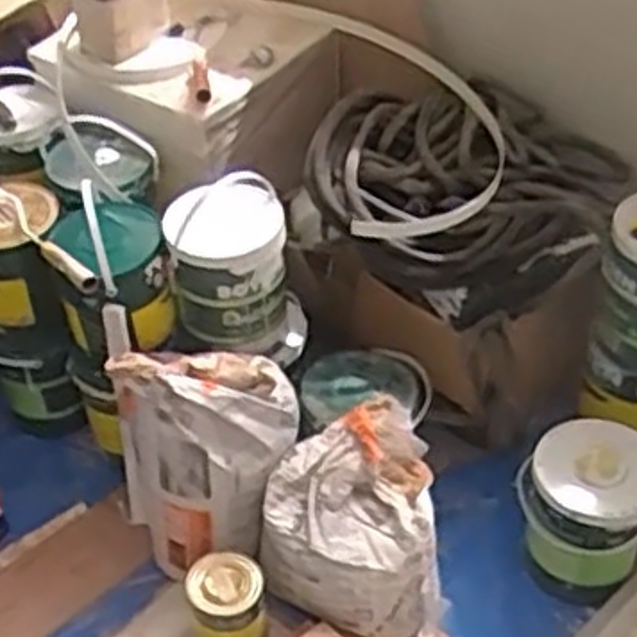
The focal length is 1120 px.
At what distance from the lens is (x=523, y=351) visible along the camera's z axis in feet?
5.81

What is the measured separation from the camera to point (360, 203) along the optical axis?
1667 millimetres

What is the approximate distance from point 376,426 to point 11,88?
860 millimetres

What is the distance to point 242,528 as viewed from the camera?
1.58 metres

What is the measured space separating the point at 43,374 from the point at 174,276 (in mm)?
321

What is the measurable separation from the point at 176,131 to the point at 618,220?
67.9 centimetres

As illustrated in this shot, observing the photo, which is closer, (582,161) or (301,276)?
(582,161)

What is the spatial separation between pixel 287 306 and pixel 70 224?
0.38 metres

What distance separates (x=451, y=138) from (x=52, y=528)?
2.872 feet

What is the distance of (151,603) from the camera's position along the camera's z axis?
5.138 feet

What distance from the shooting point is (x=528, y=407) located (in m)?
1.77

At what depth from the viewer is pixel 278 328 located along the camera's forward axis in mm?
1768

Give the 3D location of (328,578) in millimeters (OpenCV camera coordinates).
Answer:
(14, 358, 1531)

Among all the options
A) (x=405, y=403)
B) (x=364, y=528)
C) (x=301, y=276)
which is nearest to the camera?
(x=364, y=528)

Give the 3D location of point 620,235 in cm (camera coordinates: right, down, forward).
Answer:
(41.6, -11.4, 160.4)

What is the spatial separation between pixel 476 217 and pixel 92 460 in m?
0.74

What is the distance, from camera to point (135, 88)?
1.80m

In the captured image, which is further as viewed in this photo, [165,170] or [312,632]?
[165,170]

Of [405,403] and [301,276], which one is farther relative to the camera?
[301,276]

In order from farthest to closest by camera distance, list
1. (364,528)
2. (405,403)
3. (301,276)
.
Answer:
(301,276) > (405,403) > (364,528)

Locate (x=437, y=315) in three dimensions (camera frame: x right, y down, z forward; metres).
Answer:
(0.183, -0.003, 1.759)

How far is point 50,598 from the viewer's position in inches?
66.93

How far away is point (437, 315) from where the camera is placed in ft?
5.77
